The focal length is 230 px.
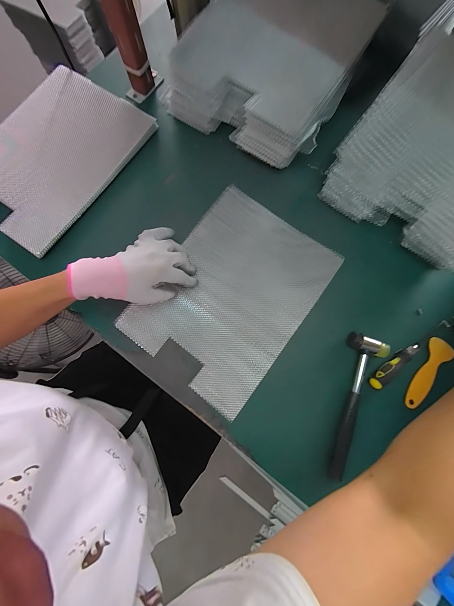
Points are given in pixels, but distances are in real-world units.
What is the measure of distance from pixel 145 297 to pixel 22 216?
0.943 ft

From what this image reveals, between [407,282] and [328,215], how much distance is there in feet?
0.60

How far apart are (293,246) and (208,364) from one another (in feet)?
0.83

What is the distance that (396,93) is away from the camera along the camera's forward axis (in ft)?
1.16

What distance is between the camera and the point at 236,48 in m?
0.42

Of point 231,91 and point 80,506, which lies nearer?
point 80,506

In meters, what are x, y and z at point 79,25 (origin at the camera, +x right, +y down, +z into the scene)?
(-0.387, -0.727, 0.606)

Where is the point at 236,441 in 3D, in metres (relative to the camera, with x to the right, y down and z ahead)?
(0.014, 0.215, 0.359)

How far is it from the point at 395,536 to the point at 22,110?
0.85 m

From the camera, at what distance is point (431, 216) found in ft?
1.16

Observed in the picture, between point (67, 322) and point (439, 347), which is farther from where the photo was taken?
point (67, 322)

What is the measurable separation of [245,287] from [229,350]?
11.0 centimetres

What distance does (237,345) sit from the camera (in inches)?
15.18

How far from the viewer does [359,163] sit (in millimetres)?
359

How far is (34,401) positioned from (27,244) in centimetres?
28.5

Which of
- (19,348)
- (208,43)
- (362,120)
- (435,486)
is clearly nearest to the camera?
(435,486)

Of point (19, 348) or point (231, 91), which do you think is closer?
point (231, 91)

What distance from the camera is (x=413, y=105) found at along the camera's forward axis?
356 millimetres

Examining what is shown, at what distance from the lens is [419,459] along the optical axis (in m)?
0.21

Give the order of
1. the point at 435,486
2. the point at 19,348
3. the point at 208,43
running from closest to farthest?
the point at 435,486, the point at 208,43, the point at 19,348

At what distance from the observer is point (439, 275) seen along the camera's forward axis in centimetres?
40.7

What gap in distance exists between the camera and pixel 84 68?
693mm

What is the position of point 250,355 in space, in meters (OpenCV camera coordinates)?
(0.040, 0.086, 0.383)
